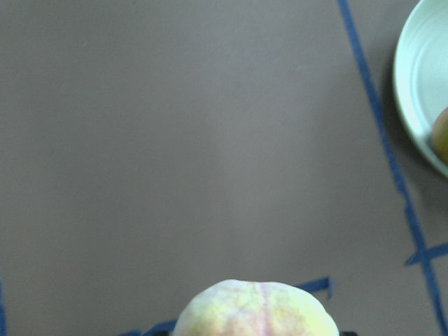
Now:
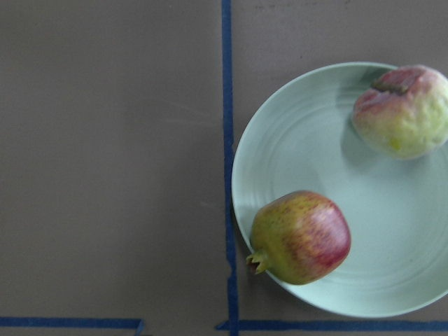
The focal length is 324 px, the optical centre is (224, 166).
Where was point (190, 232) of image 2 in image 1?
[353, 172]
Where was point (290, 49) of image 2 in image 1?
out of view
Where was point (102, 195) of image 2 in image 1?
[249, 156]
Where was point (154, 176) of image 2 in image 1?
[299, 124]
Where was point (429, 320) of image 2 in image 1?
out of view
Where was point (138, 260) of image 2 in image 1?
[305, 213]
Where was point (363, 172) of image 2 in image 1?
out of view
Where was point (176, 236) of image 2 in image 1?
[339, 180]
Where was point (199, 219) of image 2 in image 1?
[358, 157]
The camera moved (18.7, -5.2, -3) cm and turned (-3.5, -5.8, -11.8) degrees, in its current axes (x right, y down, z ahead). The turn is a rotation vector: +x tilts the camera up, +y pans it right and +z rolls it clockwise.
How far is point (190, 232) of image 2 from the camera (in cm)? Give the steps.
Match in image 1: (353, 172)
Lens distortion: small
Corrected for the turn = (353, 172) rotated by (3.5, 5.8, 11.8) degrees = (390, 183)
Disparity in x = 390 - 190 = 200 px
Pixels from centre = 390 - 224 = 166 px
Depth = (focal length × move right - pixels from centre × move ahead) / disparity = (324 × 18.7 - 166 × (-3)) / 200 = (6058.8 - (-498)) / 200 = 6556.8 / 200 = 32.8 cm
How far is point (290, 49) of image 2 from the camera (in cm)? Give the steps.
Match in image 1: out of view, so can't triangulate
Estimated depth ≈ 33.7 cm
